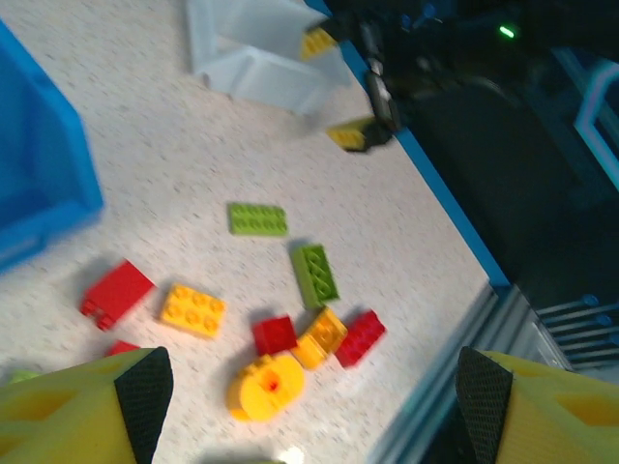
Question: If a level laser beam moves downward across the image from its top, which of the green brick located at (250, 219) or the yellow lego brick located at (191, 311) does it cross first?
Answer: the green brick

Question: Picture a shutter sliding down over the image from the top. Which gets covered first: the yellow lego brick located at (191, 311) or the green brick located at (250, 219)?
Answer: the green brick

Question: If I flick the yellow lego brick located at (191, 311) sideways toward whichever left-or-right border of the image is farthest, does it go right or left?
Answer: right

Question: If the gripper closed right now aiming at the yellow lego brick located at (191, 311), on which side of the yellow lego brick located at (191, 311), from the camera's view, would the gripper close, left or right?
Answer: right

